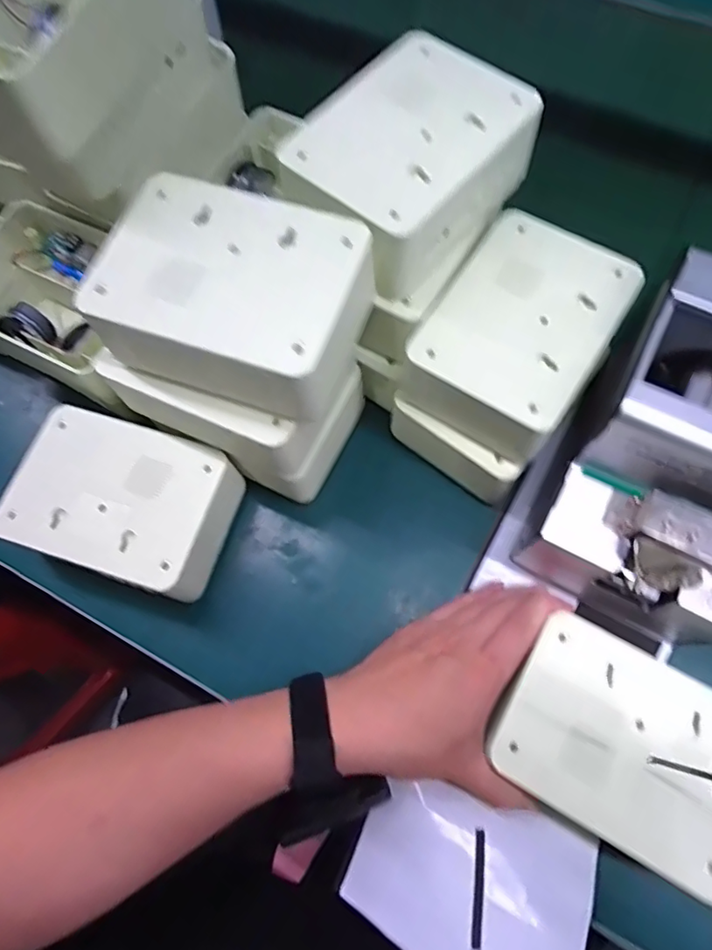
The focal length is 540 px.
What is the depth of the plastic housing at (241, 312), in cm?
30.9
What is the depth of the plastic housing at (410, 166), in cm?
33.8
